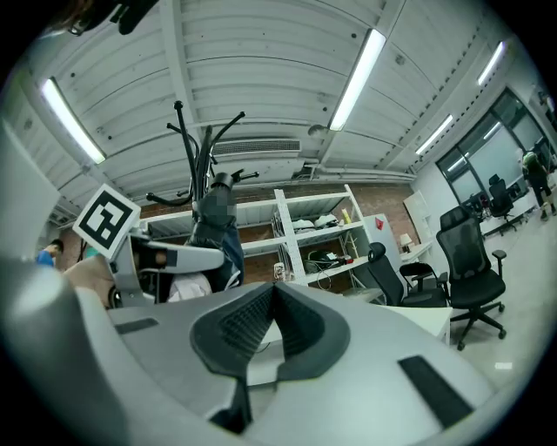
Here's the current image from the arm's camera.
In this picture, how far from the camera is the spot at pixel (185,249), in cm? Reply in plain English. Answer: The depth of the spot at pixel (185,249) is 13.0 cm.
depth of the spot at pixel (392,213)
Measure in cm. Reply in plain English. Answer: Along the camera's viewing axis, the spot at pixel (392,213) is 247.9 cm out.
Depth-wise, the spot at pixel (198,248) or the spot at pixel (160,218): which comes first? Reply in plain English. Answer: Looking at the spot at pixel (198,248) and the spot at pixel (160,218), what sits nearer the lens is the spot at pixel (198,248).
Checking: how far is the spot at pixel (170,146) from my camera right now, in cm? Reply in plain English. Answer: The photo places the spot at pixel (170,146) at a depth of 137.9 cm.
What depth would a depth sensor at the camera report for the spot at pixel (172,291), in cm? Reply in plain English. Answer: In this image, the depth of the spot at pixel (172,291) is roughly 12.0 cm.
i need the depth for the spot at pixel (397,256)
Measure in cm. Reply in plain English. Answer: The photo places the spot at pixel (397,256) at a depth of 138.5 cm.
